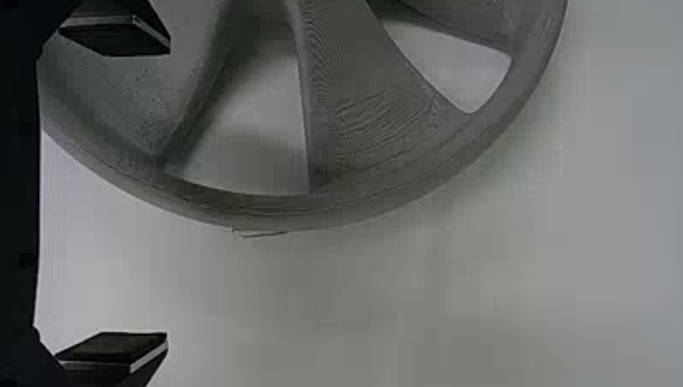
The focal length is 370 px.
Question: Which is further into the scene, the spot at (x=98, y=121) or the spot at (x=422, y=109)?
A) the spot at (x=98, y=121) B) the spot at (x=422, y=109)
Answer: B

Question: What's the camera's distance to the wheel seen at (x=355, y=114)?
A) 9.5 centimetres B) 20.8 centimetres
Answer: B

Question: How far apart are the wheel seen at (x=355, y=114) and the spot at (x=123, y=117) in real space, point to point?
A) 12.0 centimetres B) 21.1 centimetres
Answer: A

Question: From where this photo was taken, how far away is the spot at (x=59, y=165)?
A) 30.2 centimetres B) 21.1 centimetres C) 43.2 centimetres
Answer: B

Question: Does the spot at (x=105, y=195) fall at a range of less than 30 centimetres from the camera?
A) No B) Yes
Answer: B

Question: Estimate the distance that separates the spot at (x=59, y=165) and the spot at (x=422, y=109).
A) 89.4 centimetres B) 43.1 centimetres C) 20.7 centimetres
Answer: C

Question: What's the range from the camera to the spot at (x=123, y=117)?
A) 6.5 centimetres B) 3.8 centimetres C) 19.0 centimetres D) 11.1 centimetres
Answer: C

